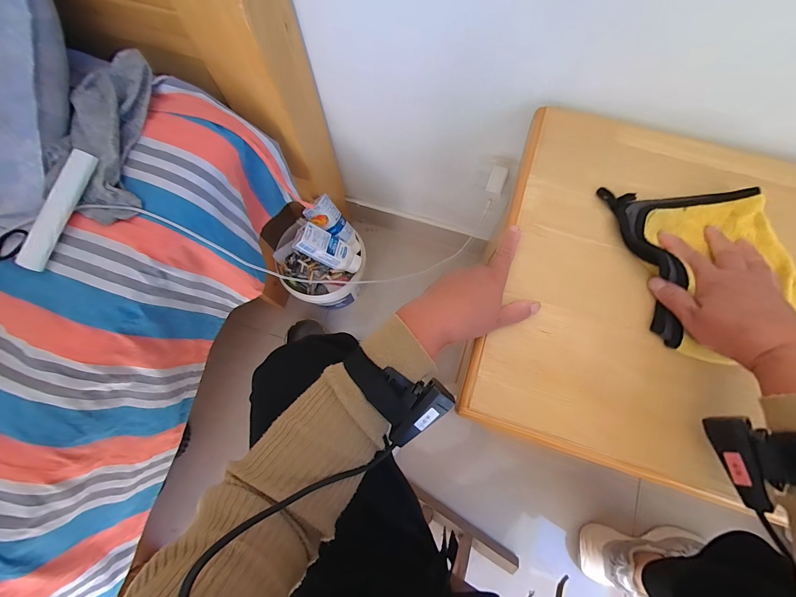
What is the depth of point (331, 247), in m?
0.685
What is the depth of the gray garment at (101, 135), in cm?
42.2
